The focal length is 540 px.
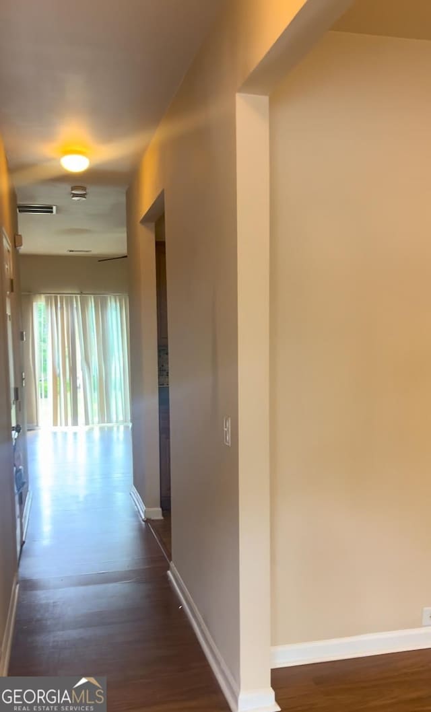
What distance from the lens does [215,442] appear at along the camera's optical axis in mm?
2289

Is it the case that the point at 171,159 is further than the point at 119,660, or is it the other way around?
the point at 171,159

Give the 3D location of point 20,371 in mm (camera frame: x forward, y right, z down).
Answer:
(4164, -1493, 121)

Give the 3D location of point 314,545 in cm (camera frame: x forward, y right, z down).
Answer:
(230, 42, 80)

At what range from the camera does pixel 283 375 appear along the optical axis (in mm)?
2246

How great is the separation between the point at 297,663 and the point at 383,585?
1.62 ft

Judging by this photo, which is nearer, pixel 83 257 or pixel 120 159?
pixel 120 159

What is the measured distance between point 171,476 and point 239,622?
4.27 feet

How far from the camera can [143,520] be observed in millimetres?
4262

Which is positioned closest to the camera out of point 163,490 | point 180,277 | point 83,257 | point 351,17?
point 351,17

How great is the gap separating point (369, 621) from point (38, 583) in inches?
74.9

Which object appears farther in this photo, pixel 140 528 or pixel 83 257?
pixel 83 257

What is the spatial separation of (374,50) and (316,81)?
295 millimetres

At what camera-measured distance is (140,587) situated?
122 inches

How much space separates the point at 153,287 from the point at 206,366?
2.05 m

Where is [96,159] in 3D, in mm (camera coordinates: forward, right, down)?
(3762, -823, -1358)

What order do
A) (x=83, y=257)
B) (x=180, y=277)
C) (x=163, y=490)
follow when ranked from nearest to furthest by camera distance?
(x=180, y=277) → (x=163, y=490) → (x=83, y=257)

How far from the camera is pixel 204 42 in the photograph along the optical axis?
2289 millimetres

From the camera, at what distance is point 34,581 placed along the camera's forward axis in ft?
10.6

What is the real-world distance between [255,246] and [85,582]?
90.8 inches

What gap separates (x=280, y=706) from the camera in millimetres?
2033

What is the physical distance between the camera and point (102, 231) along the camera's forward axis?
6301 mm

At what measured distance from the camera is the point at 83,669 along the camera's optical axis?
2312 mm
